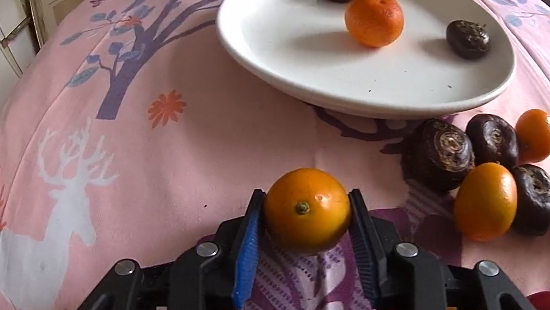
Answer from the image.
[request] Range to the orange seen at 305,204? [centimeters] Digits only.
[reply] 9.8
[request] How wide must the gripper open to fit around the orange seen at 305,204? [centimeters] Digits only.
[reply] 3.4
